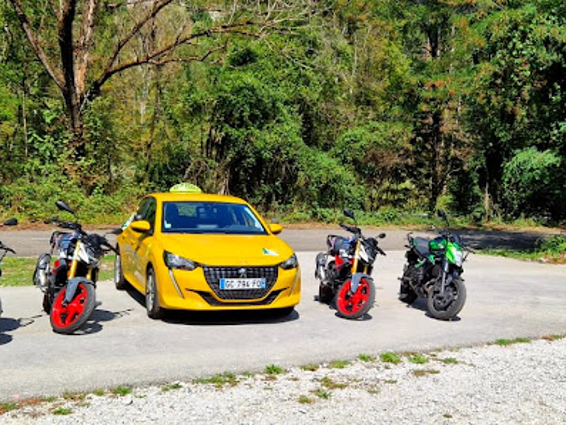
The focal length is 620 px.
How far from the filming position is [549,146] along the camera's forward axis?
18.7 meters

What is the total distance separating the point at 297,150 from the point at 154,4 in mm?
9393

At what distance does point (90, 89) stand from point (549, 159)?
16942 millimetres

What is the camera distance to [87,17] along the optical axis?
923 inches

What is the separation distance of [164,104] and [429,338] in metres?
25.7

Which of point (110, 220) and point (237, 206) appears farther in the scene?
point (110, 220)

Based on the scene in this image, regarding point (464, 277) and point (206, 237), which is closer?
point (206, 237)

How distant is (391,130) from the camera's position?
33.9 meters

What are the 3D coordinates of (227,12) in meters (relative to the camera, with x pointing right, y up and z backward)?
(-2.23, 8.01, -24.90)

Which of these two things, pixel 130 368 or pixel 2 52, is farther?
pixel 2 52

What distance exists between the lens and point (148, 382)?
5312mm

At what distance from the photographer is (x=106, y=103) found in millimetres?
29530

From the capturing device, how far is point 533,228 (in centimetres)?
3201

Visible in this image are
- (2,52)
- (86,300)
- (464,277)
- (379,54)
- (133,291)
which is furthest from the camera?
(379,54)

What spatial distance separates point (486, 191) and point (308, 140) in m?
10.3

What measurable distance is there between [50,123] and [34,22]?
178 inches

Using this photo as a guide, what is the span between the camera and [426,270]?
8993mm

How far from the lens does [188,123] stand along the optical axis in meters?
29.4

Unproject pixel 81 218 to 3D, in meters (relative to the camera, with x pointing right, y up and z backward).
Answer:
(-7.37, -0.24, -22.53)

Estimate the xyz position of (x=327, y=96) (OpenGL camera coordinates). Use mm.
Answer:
(2295, 6095, -32958)

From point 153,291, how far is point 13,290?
313 cm

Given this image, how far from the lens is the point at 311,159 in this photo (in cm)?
2963

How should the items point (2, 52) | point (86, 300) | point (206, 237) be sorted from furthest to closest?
1. point (2, 52)
2. point (206, 237)
3. point (86, 300)
